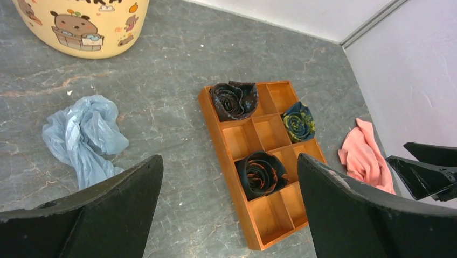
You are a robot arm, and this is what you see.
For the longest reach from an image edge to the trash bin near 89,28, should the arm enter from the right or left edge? Right.
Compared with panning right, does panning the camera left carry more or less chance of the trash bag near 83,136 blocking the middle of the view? More.
